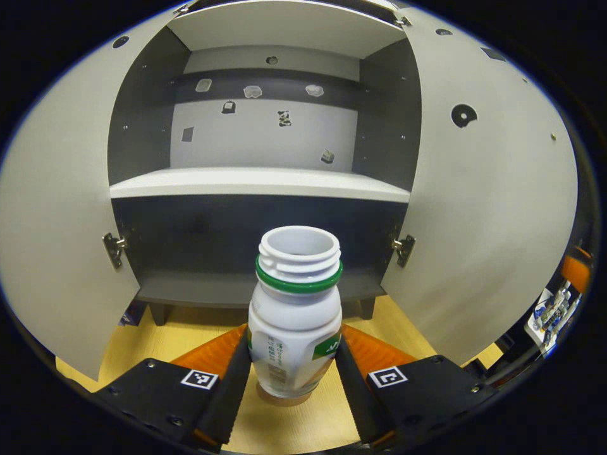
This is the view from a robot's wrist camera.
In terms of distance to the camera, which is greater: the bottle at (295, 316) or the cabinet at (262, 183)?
the cabinet
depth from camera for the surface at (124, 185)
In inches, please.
7.9 in
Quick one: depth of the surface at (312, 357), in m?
0.087 m
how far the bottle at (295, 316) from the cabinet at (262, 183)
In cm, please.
19.1 cm
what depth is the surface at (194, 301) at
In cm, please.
25.6 cm
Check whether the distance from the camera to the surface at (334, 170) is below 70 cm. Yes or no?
yes
